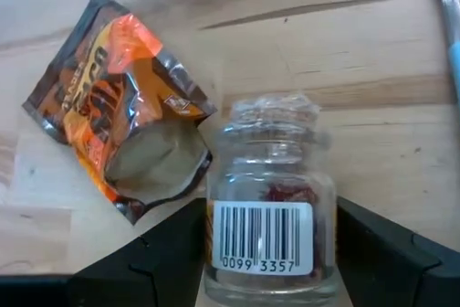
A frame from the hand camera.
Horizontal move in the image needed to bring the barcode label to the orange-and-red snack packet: left.
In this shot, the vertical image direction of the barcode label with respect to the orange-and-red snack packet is down.
